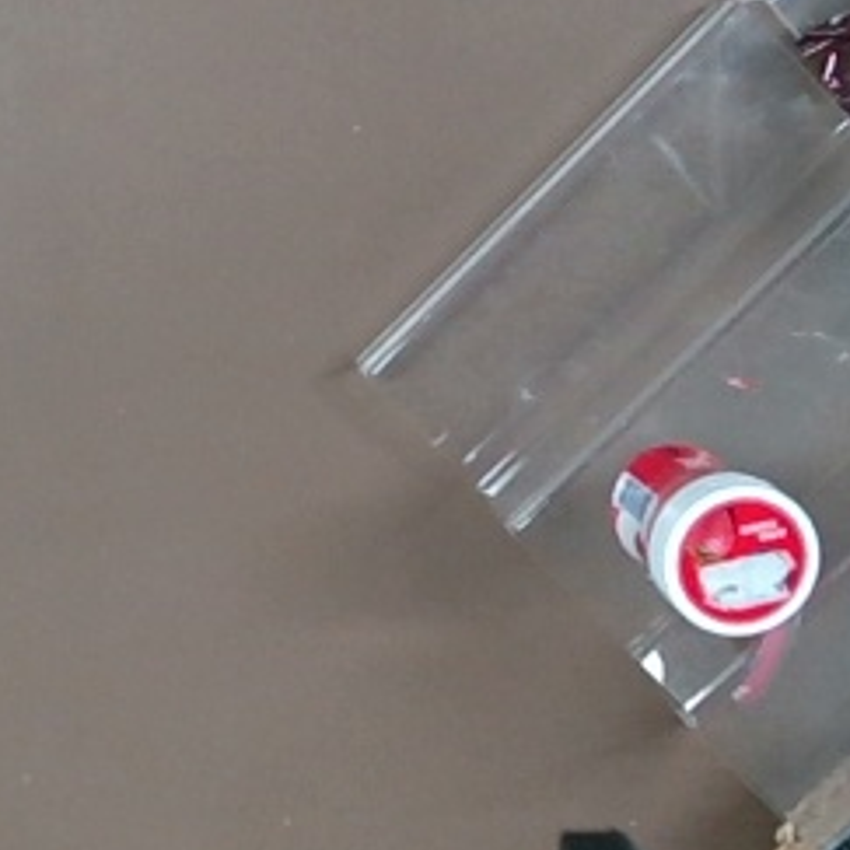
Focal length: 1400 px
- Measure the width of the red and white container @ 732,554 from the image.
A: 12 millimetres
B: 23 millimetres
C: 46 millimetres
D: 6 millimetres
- C: 46 millimetres
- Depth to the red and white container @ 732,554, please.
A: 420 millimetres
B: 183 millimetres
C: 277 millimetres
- A: 420 millimetres
